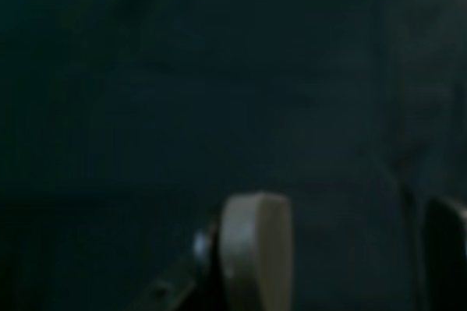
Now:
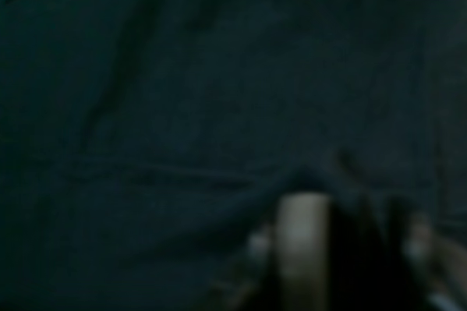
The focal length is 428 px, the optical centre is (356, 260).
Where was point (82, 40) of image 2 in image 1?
out of view
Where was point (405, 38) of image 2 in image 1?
out of view
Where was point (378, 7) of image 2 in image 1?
out of view
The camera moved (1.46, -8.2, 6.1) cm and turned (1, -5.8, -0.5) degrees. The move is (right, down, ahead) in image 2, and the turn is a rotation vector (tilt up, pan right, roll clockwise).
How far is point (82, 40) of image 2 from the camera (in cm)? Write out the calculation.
In image 1: out of view, so can't triangulate
Depth ≈ 22.5 cm
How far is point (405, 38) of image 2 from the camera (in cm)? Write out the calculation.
In image 1: out of view, so can't triangulate
Depth ≈ 21.5 cm
